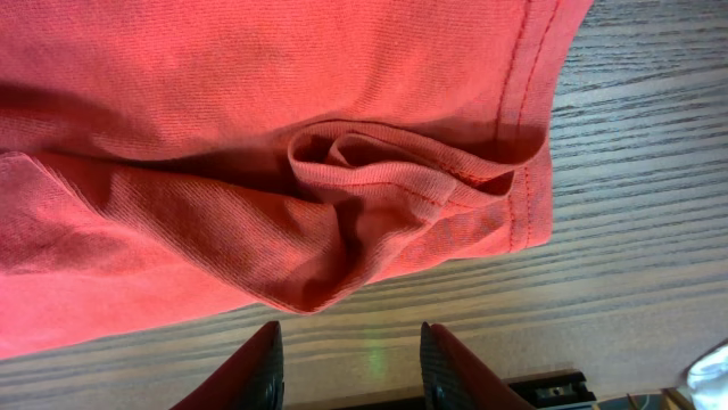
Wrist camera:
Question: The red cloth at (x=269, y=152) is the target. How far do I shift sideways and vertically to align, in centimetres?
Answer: 2.9 cm to the left, 3.8 cm up.

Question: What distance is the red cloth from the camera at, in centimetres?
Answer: 11.6 cm.

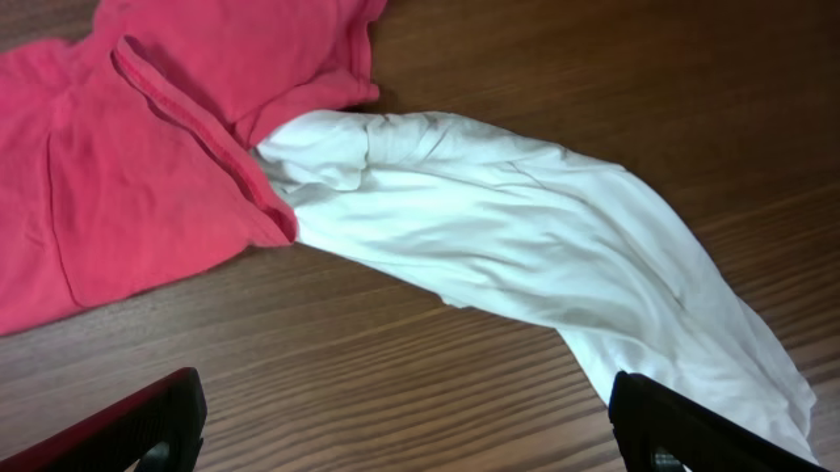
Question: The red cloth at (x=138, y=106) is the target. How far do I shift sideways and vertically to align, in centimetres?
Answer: 20.0 cm to the left, 2.9 cm up.

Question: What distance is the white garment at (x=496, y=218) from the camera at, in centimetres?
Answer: 30.8 cm.

